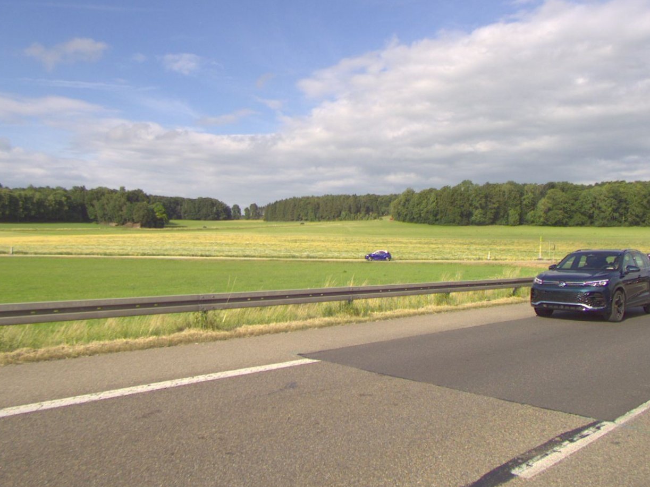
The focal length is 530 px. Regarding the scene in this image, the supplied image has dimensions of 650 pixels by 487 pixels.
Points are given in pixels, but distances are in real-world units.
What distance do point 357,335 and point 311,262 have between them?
6611 cm

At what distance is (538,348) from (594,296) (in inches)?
175

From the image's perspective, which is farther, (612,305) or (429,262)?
(429,262)

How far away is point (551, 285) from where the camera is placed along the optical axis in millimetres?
12651

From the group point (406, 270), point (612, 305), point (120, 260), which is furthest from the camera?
point (120, 260)

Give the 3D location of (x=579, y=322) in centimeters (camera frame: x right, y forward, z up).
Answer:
(556, 1190, -167)

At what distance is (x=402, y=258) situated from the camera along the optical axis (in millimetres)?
79965

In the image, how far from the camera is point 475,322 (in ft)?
38.5

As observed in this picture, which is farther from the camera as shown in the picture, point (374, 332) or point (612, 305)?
point (612, 305)

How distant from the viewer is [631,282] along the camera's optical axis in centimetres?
1261

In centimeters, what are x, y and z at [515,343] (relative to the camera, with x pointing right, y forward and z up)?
(314, 894, -161)

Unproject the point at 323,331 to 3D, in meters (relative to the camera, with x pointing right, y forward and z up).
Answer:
(-0.04, 10.31, -1.65)

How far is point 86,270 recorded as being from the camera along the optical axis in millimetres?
57270

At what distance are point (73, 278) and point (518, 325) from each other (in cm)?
4392

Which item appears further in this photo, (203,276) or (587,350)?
(203,276)

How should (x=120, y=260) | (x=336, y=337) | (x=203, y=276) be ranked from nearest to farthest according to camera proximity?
(x=336, y=337) < (x=203, y=276) < (x=120, y=260)

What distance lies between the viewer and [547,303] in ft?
41.5

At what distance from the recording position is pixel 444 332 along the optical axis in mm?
10168

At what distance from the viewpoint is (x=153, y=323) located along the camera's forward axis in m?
13.9

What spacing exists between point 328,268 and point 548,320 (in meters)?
51.0

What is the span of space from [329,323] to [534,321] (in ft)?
15.1

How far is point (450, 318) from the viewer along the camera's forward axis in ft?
40.7

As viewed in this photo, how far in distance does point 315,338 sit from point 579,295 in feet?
21.6
